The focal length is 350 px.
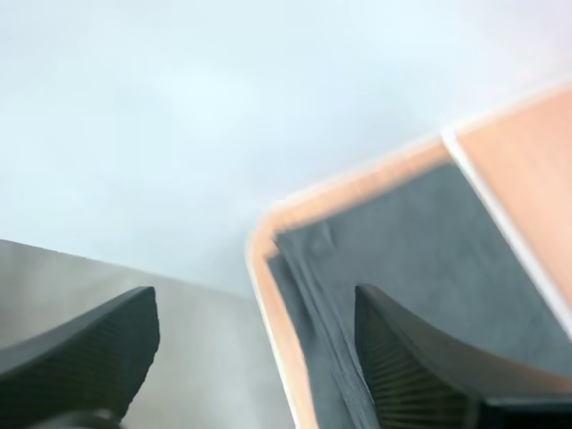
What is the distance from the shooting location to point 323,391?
285mm

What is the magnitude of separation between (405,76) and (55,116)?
19.6 centimetres

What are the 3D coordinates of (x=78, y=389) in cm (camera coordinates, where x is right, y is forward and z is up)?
(-4.8, 7.7, -4.0)

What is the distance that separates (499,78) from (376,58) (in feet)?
0.410

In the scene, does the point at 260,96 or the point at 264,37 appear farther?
the point at 260,96

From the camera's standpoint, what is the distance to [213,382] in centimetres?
90.6

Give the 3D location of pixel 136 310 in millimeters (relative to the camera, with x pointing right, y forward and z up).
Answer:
(-47, 105, -30)

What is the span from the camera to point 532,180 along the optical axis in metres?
0.301

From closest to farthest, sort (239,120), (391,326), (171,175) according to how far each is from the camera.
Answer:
(391,326), (239,120), (171,175)

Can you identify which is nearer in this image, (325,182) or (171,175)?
(171,175)

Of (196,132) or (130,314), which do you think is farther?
(196,132)

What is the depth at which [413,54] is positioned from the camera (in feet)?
0.670

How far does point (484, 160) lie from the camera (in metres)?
0.318

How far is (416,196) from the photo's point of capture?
1.052 feet

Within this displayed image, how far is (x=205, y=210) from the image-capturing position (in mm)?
289

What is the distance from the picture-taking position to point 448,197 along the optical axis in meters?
0.314

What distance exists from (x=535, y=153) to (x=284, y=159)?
229mm

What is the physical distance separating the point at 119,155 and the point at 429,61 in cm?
19.5

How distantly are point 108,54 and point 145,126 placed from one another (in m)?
0.046

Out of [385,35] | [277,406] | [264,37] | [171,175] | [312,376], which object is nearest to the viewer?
[264,37]

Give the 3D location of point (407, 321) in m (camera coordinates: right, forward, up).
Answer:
(0.028, 0.084, -0.026)

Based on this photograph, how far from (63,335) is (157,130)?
0.136 metres

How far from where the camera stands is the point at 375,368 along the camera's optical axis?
0.302 feet
